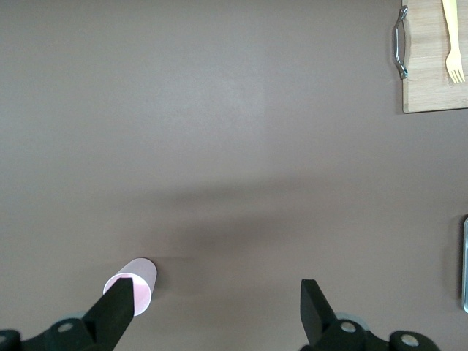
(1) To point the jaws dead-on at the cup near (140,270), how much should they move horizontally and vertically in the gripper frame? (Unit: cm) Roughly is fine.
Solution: left 15, down 12
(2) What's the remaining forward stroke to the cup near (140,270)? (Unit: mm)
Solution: 296
